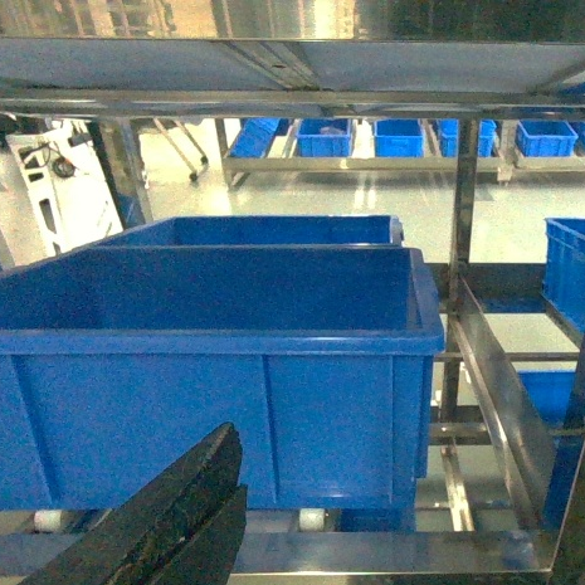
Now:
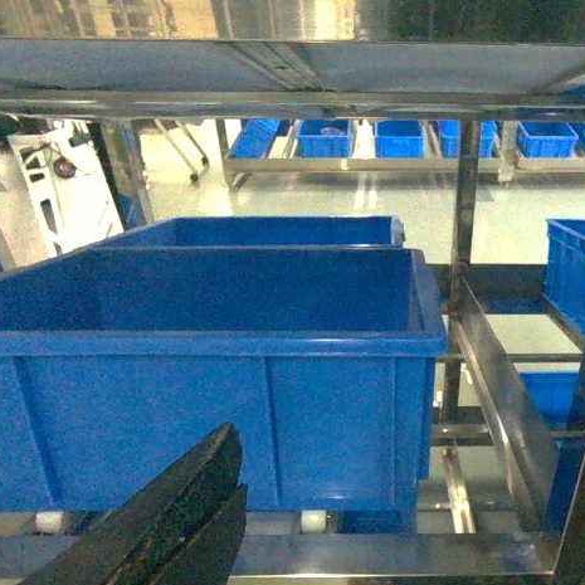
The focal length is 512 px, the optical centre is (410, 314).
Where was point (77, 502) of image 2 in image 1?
[76, 501]
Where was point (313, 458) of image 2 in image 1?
[312, 456]
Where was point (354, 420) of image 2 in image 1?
[352, 419]
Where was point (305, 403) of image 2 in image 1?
[303, 401]
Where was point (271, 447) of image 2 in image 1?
[269, 445]
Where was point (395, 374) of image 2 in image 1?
[393, 372]
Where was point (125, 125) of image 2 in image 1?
[124, 124]
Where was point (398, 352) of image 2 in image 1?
[395, 351]
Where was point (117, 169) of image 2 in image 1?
[116, 168]
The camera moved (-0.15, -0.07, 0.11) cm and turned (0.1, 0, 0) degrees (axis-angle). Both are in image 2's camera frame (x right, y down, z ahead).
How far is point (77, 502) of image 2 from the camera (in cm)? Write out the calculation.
In image 1: (76, 501)
Lens distortion: small
Without the rotation = (76, 501) rotated by (-0.1, 0, 0) degrees = (76, 502)
Parallax in x = 76 - 77 = -1 px, too small to triangulate
Depth by eye ≈ 44.1 cm
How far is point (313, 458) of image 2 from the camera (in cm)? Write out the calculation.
In image 1: (312, 456)
Lens distortion: small
Without the rotation = (312, 456) rotated by (-0.1, 0, 0) degrees = (312, 457)
Parallax in x = 312 - 313 = -1 px, too small to triangulate
Depth by eye ≈ 42.4 cm
